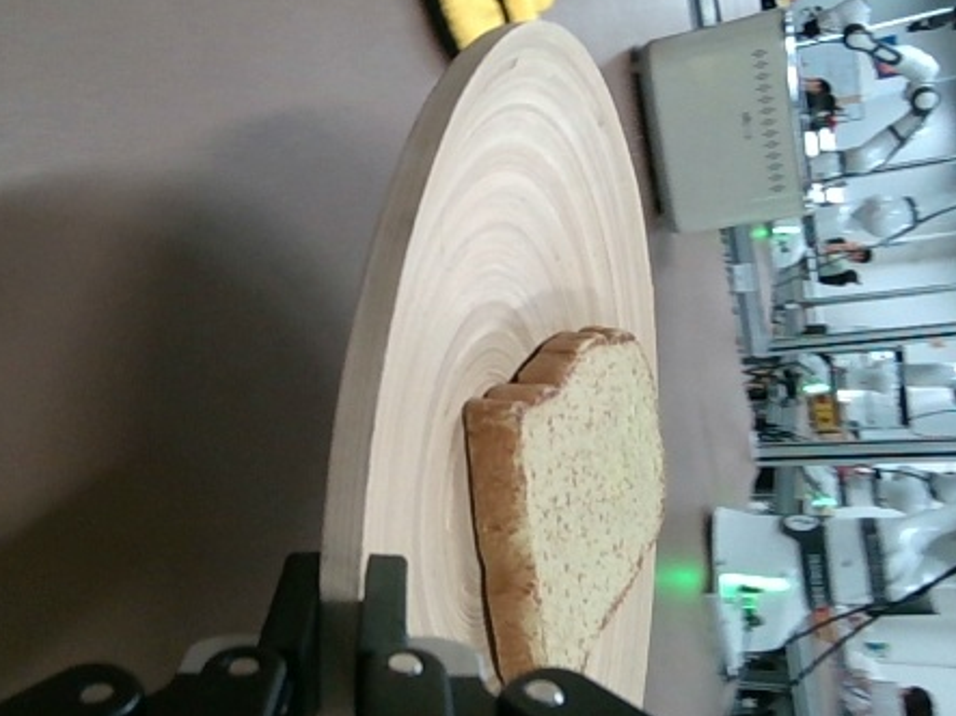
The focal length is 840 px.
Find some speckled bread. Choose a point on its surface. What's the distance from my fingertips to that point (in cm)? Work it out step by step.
Where the fingertips would meet: pixel (342, 635), depth ≈ 16.4 cm
Speckled bread: pixel (564, 441), depth ≈ 27.7 cm
Forward = object depth − fingertip depth = 27.7 − 16.4 = 11.3 cm
Right of the fingertips ≈ 6.6 cm
Down from the fingertips ≈ -2.2 cm
Straight-line distance = √(forward² + right² + down²) = √(11.3² + 6.6² + (-2.2)²) = 13.3 cm
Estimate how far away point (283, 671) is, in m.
0.118
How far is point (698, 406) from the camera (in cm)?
117.2
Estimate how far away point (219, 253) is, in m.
0.297
